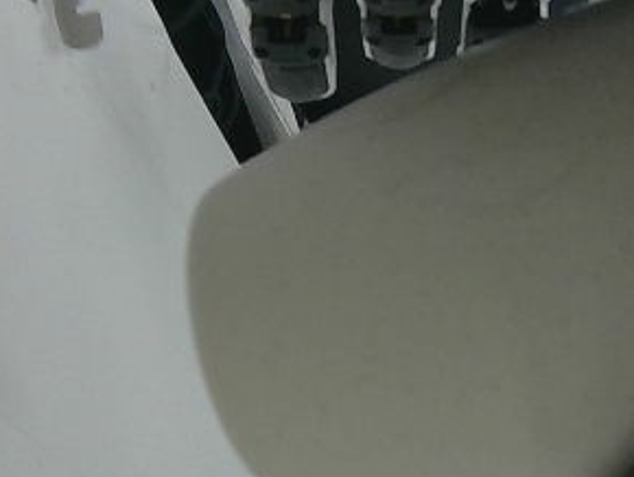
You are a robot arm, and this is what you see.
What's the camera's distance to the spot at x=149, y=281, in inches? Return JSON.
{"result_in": 21.5}
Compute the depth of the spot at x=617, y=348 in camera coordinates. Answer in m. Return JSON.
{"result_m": 0.110}
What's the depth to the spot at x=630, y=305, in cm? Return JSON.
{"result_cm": 10.9}
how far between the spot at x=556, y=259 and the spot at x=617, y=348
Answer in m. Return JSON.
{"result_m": 0.012}
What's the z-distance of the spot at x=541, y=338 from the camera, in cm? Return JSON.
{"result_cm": 11.4}
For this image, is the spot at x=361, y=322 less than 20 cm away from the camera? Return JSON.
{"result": true}
